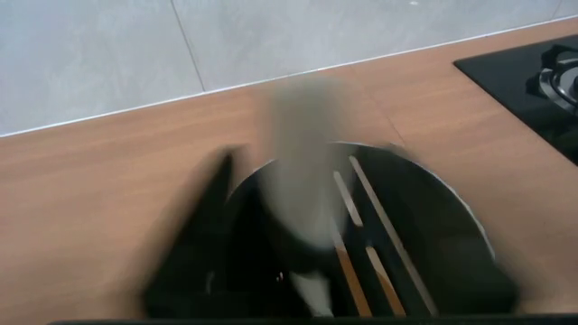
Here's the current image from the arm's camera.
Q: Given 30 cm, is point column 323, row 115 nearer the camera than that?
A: No
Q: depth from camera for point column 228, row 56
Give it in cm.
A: That's 58.6 cm.
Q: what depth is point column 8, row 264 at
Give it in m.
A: Its depth is about 0.376 m.
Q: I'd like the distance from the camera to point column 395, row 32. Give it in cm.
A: Its depth is about 62.7 cm.
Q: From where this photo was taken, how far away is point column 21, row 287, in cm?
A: Approximately 35.5 cm.
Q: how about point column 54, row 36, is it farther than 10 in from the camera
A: Yes
